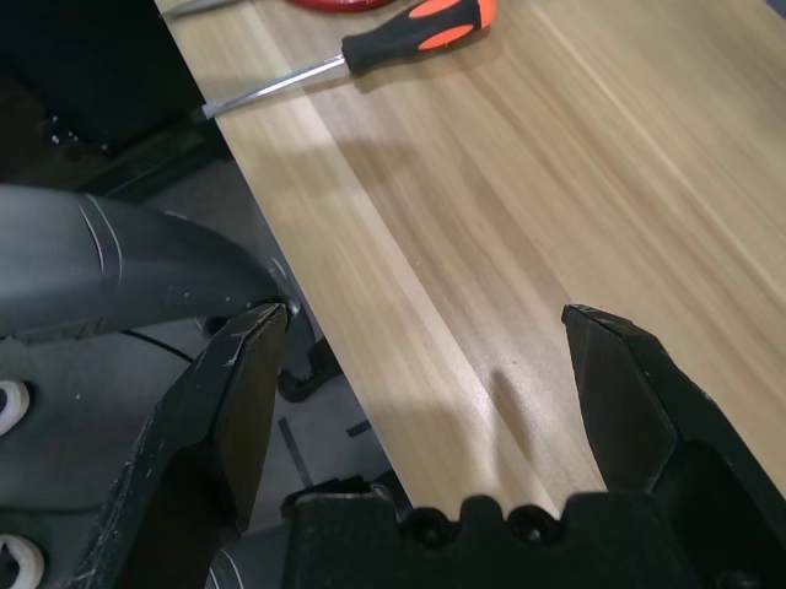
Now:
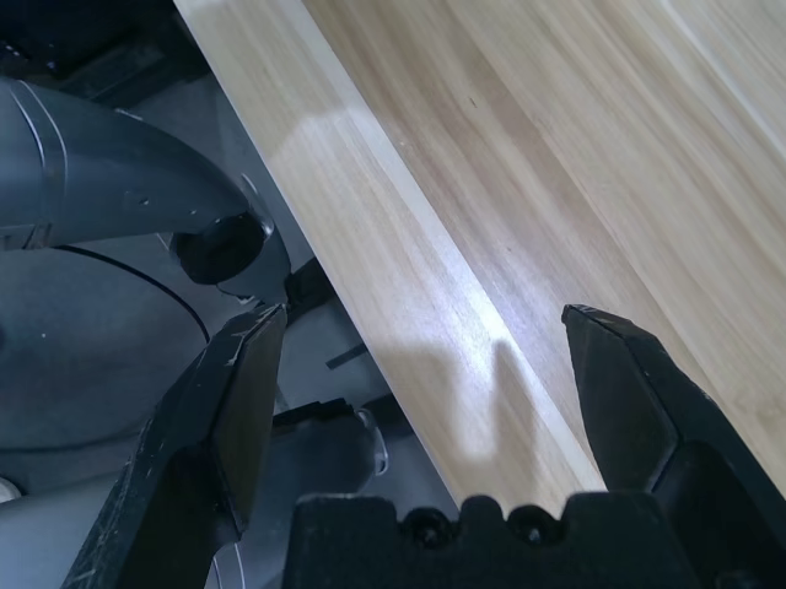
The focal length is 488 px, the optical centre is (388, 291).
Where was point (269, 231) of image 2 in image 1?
[296, 310]
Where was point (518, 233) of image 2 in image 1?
[523, 349]
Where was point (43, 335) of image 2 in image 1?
[77, 396]
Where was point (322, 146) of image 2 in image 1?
[347, 266]
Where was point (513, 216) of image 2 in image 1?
[519, 333]
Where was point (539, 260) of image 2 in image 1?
[543, 374]
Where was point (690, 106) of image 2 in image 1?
[678, 233]
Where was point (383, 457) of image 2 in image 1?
hidden
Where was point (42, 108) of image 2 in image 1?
[104, 219]
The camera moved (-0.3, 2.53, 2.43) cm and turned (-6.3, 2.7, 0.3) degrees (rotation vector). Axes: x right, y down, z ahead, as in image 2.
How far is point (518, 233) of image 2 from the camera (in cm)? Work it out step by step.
Same point in image 1: (523, 349)
Lens distortion: small
With the camera's turn undone = (523, 349) rotated by (6.3, -2.7, -0.3) degrees = (498, 294)
Shift in y = 294 - 233 = 61 px
Pixels from centre = 294 - 291 = 3 px
Depth = (focal length × move down - pixels from centre × move ahead) / shift = (488 × 2.53 - 3 × 2.43) / 61 = (1234.64 - 7.29) / 61 = 1227.35 / 61 = 20.1 cm
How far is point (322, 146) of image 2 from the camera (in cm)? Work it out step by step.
Same point in image 1: (347, 266)
Lens distortion: small
With the camera's turn undone = (347, 266) rotated by (6.3, -2.7, -0.3) degrees = (323, 212)
Shift in y = 212 - 146 = 66 px
Pixels from centre = 212 - 291 = -79 px
Depth = (focal length × move down - pixels from centre × move ahead) / shift = (488 × 2.53 - (-79) × 2.43) / 66 = (1234.64 - (-191.97)) / 66 = 1426.61 / 66 = 21.6 cm
